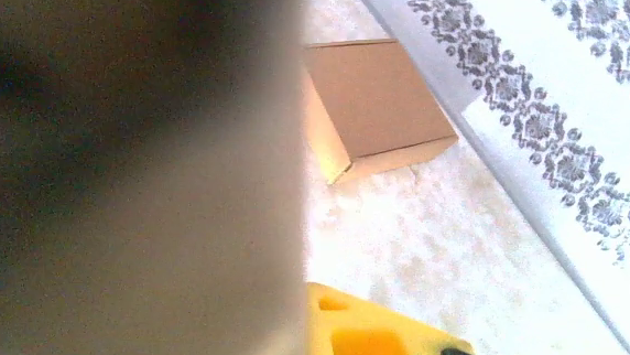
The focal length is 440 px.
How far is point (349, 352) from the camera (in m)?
0.071
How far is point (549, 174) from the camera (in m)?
0.524
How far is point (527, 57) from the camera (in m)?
0.512
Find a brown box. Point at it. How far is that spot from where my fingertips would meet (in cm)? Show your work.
Where the fingertips would meet: pixel (288, 304), depth ≈ 9.3 cm
Brown box: pixel (375, 119), depth ≈ 46.5 cm
Ahead = object depth - fingertip depth = 46.5 - 9.3 = 37.2 cm
Right of the fingertips ≈ 9.5 cm
Down from the fingertips ≈ -5.7 cm
Straight-line distance = sqrt(ahead^2 + right^2 + down^2) = sqrt(37.2^2 + 9.5^2 + (-5.7)^2) = 38.8 cm
